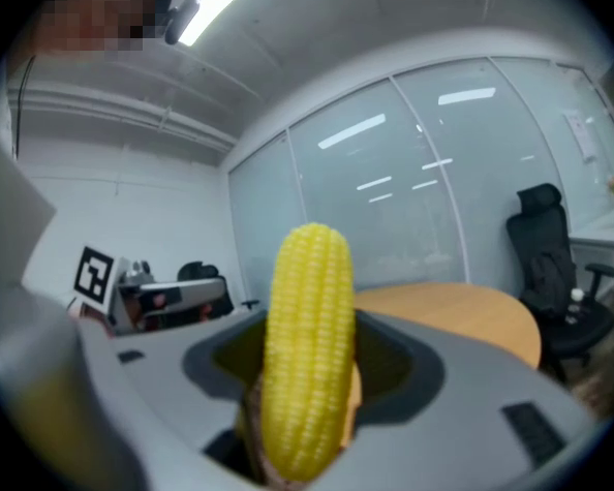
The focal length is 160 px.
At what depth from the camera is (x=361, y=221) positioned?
3.587 ft

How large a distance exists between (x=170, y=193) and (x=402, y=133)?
244.2cm

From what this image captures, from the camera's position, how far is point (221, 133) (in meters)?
1.653

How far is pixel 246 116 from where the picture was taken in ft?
5.580

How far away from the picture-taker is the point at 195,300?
0.463 feet

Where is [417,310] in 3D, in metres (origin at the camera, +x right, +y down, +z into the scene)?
(0.475, 0.287, 0.568)

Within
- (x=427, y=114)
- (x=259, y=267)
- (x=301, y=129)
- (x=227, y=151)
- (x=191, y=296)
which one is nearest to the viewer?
(x=191, y=296)

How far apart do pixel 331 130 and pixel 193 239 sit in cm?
190.1

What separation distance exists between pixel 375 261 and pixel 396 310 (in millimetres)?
476

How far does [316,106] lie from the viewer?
1.147 meters

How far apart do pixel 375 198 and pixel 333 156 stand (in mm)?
502

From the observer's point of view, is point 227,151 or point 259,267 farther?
point 227,151

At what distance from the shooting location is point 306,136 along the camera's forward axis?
1.268m

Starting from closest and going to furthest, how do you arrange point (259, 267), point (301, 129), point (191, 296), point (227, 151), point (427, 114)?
1. point (191, 296)
2. point (427, 114)
3. point (301, 129)
4. point (259, 267)
5. point (227, 151)

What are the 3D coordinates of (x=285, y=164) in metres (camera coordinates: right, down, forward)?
(-0.209, -0.787, 1.404)

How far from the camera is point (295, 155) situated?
1.347 m

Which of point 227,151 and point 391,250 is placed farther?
point 227,151

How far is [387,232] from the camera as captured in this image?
39.41 inches

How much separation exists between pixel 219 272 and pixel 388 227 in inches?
75.64

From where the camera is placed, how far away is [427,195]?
2.721ft

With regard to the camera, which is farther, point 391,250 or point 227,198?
point 227,198

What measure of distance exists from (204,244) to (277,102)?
6.340 feet

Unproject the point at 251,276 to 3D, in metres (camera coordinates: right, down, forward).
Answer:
(-0.660, 0.374, 1.792)
